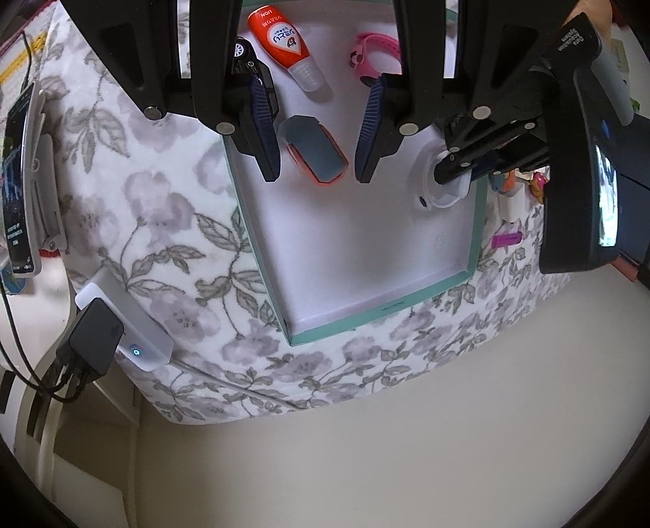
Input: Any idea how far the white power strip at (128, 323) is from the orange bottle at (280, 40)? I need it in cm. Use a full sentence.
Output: The segment joining the white power strip at (128, 323) and the orange bottle at (280, 40) has a length of 26.2cm.
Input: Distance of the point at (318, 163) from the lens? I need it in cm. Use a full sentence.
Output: The range from the camera to the point at (318, 163) is 11.9cm.
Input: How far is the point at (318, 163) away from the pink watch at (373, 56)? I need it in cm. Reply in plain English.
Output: Straight-line distance, the point at (318, 163) to the pink watch at (373, 56): 12.6cm.
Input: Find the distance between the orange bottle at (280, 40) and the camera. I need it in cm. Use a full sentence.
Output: The distance between the lens and the orange bottle at (280, 40) is 12.4cm.
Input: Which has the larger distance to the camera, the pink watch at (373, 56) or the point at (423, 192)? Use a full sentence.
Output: Seen from the camera, of the pink watch at (373, 56) and the point at (423, 192) the further one is the point at (423, 192).
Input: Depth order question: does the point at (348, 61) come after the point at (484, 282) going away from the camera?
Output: no
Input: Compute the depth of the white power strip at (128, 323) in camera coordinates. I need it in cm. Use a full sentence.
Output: The white power strip at (128, 323) is at a depth of 17.2cm.
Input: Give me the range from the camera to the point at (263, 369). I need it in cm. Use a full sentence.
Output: The distance between the lens and the point at (263, 369) is 27.3cm.
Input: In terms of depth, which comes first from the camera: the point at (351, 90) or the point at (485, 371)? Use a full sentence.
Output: Of the two, the point at (351, 90) and the point at (485, 371), the one nearest the camera is the point at (351, 90).
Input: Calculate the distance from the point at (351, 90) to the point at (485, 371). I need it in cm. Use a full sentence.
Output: Measured in 3D, the distance from the point at (351, 90) to the point at (485, 371) is 54.5cm.
